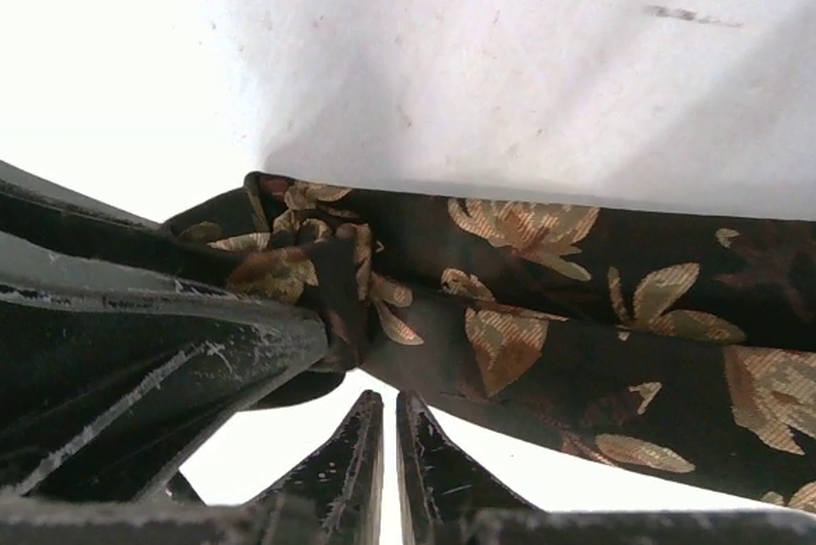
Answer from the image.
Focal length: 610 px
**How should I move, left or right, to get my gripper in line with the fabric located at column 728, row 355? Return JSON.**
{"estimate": "right"}

